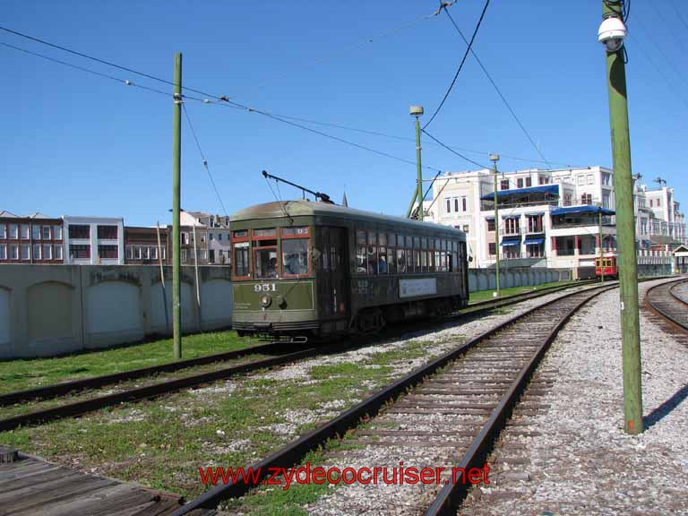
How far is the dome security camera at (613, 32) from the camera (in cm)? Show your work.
Edge pixels: (611, 16), (611, 52)
Actual size ≈ 35.7 cm
Size in the image = 52 - 16 = 36 px
Focal length ≈ 660 px
Distance = focal length * actual size / size in the image = 660 * 35.7 / 36 = 654.5 cm
